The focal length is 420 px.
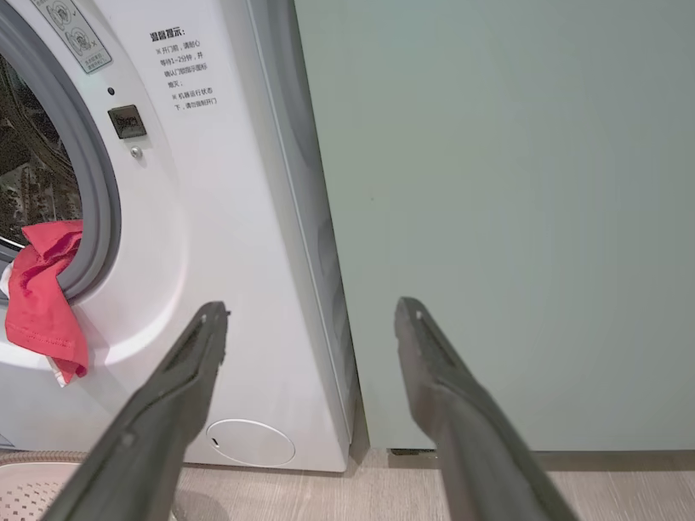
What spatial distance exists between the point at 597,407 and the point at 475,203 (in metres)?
0.268

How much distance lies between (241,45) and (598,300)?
0.322 metres

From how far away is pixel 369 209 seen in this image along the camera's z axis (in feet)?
1.000

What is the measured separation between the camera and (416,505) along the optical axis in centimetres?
52.2

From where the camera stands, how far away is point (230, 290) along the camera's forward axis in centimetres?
35.4

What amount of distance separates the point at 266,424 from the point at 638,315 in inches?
14.95

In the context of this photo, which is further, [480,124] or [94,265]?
[94,265]

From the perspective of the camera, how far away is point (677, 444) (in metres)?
0.451

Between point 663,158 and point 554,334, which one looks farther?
point 554,334

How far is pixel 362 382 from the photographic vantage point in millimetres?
423

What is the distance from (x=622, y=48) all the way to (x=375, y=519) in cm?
52.7

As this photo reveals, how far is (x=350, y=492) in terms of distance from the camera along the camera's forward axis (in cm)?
54.2

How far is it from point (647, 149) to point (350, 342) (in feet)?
0.925

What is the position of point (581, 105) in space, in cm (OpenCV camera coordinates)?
(13.9, -9.2, 25.5)

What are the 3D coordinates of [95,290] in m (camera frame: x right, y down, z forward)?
(-0.256, 0.032, 0.400)

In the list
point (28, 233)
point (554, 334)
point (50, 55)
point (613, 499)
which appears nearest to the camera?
point (50, 55)

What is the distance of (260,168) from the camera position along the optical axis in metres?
0.283

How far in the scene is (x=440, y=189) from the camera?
0.958ft

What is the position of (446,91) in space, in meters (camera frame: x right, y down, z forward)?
(0.060, -0.102, 0.253)

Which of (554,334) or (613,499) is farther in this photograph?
(613,499)

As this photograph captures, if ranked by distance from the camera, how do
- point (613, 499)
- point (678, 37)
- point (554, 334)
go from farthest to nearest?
point (613, 499) > point (554, 334) > point (678, 37)

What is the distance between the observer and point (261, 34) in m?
0.241

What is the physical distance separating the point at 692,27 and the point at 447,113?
13.3cm
